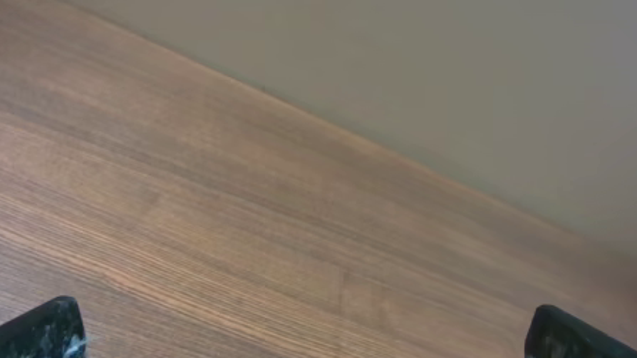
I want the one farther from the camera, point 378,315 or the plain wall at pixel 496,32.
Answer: The plain wall at pixel 496,32
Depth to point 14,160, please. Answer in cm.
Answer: Approximately 33.3 cm
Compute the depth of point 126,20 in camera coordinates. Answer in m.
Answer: Approximately 0.599 m
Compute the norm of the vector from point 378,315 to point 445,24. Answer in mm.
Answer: Approximately 383 mm
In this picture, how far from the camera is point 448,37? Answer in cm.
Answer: Approximately 58.7 cm
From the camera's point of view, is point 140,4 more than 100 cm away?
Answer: No
